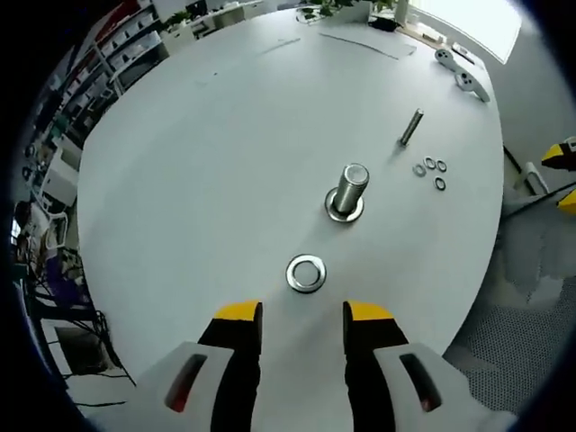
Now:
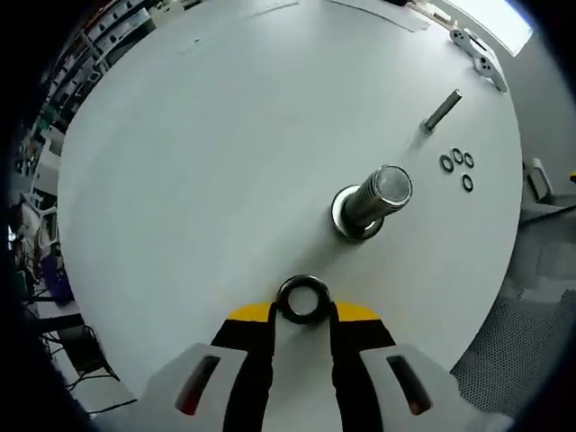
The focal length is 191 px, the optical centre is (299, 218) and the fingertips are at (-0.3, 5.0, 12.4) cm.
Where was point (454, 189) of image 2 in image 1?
[427, 189]
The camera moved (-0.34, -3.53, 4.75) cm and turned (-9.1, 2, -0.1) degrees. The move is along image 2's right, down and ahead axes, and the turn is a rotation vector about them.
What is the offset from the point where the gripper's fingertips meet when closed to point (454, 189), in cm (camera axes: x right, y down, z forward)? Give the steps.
Same point in image 1: (427, 189)
Lens distortion: too large to triangulate
Estimated depth ~ 13.5 cm
Right of the camera ~ 14.8 cm
Down from the camera ~ -2.8 cm
Offset = (right, down, depth) - fingertips = (14.8, -2.8, 13.5) - (-0.3, 5.0, 12.4) = (15.1, -7.8, 1.1) cm
If I closed now, would that point be between the fingertips? no
